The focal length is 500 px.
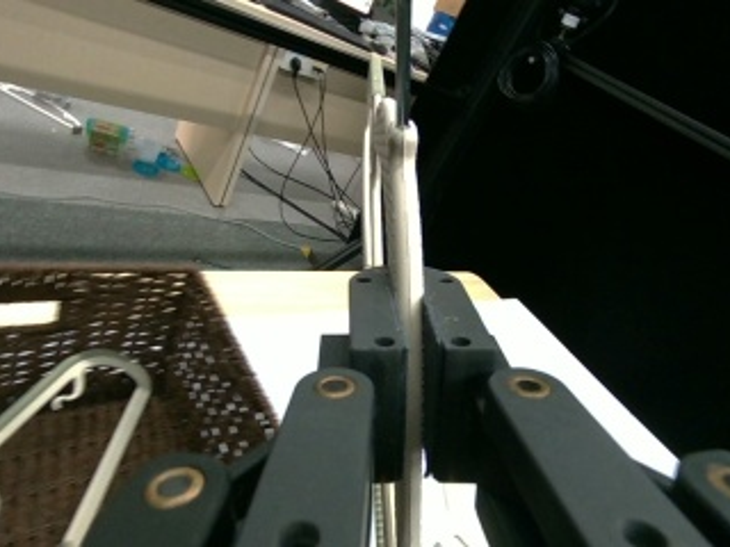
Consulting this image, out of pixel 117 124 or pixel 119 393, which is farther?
pixel 117 124

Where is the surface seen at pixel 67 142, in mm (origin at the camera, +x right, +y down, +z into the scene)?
(-1068, -470, 1753)

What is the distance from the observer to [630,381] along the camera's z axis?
4.031 ft

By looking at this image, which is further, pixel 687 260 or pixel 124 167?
pixel 124 167

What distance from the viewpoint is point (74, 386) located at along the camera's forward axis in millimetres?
349

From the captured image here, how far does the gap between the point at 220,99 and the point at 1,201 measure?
0.684 meters

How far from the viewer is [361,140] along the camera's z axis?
1958 millimetres

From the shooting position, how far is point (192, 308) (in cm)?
35.1

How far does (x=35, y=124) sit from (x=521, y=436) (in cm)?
213.9

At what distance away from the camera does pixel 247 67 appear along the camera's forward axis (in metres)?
1.480

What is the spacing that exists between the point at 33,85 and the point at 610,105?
1447mm

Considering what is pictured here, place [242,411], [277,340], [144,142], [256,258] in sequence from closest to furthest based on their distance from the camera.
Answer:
1. [242,411]
2. [277,340]
3. [256,258]
4. [144,142]

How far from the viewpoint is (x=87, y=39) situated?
120.5cm

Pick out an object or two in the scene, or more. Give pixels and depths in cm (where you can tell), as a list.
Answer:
- basket [208, 343]: 33.5 cm
- hanger [402, 215]

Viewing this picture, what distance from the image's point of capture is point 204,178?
76.06 inches

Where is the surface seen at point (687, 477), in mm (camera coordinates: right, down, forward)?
(37, 23, 57)

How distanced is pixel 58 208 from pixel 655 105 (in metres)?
1.636

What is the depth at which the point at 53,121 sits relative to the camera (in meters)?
1.817
